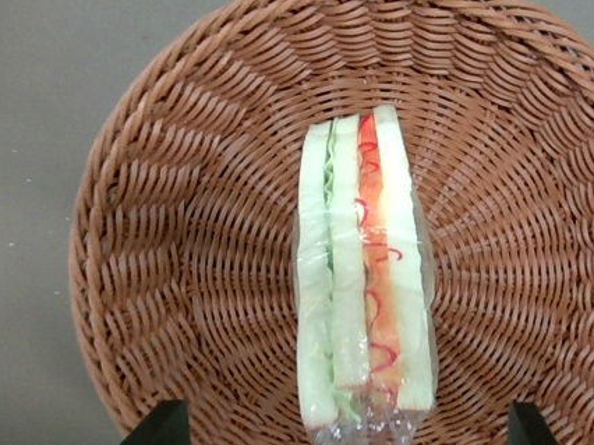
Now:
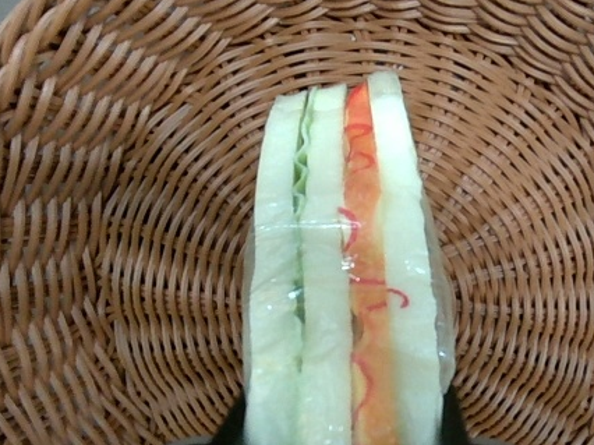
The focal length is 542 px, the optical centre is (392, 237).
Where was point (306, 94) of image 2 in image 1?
[330, 123]
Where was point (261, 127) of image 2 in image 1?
[300, 148]
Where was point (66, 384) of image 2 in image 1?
[161, 342]
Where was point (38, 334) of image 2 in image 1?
[143, 304]
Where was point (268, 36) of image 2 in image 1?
[304, 83]
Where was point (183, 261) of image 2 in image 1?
[244, 248]
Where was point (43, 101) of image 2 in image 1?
[154, 135]
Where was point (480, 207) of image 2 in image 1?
[462, 199]
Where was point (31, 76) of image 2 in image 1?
[148, 118]
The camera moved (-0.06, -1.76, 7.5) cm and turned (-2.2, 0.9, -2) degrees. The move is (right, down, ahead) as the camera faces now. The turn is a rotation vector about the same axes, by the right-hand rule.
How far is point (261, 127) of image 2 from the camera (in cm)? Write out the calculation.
In image 1: (300, 148)
Lens distortion: small
Without the rotation = (300, 148) rotated by (2.2, -0.9, 2) degrees = (294, 123)
Parallax in x = 294 - 261 = 33 px
Pixels from centre = 294 - 392 = -98 px
Depth = (focal length * move right - pixels from centre * move ahead) / parallax = (542 * (-0.06) - (-98) * 7.5) / 33 = (-32.52 - (-735)) / 33 = 702.48 / 33 = 21.3 cm
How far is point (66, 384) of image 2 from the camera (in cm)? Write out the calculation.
In image 1: (161, 342)
Lens distortion: small
Without the rotation = (161, 342) rotated by (2.2, -0.9, 2) degrees = (149, 313)
Parallax in x = 149 - 66 = 83 px
Pixels from centre = 149 - 392 = -243 px
Depth = (focal length * move right - pixels from centre * move ahead) / parallax = (542 * (-0.06) - (-243) * 7.5) / 83 = (-32.52 - (-1822.5)) / 83 = 1789.98 / 83 = 21.6 cm
